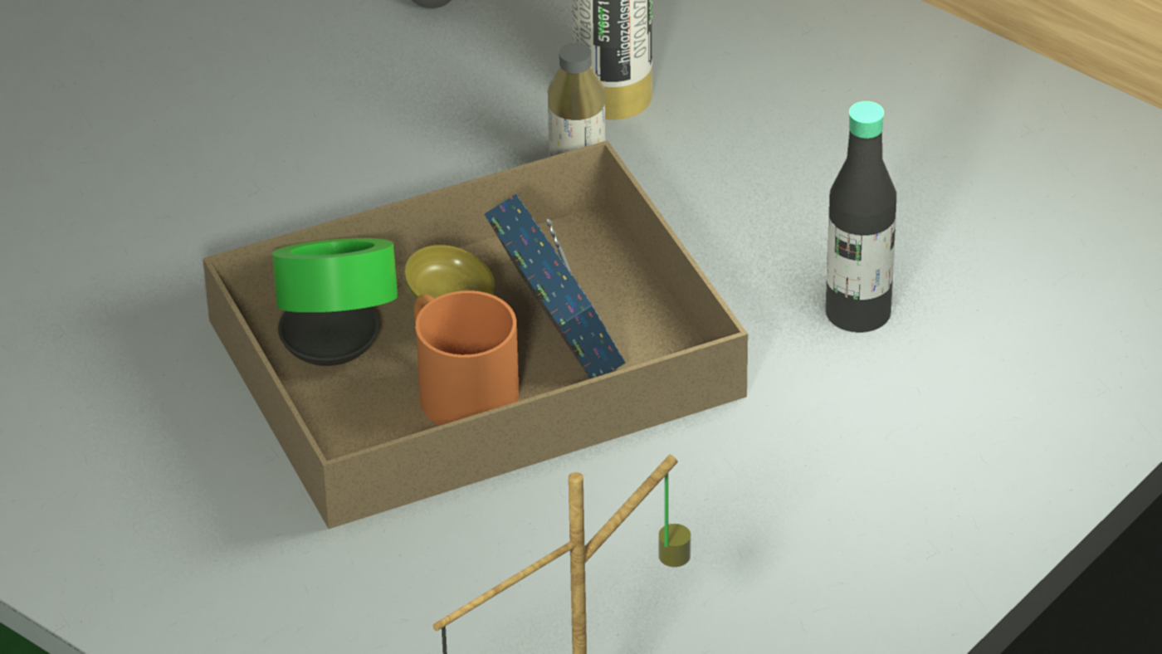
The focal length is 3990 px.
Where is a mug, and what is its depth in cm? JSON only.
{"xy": [465, 354], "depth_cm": 357.3}
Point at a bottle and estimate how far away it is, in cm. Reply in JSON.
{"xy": [575, 102], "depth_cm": 370.1}
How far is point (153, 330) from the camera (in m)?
3.631
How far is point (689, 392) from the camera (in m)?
3.516
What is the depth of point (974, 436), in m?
3.509
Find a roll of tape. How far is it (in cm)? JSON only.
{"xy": [334, 275], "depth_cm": 351.8}
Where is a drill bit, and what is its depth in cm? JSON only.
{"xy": [558, 245], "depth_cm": 363.4}
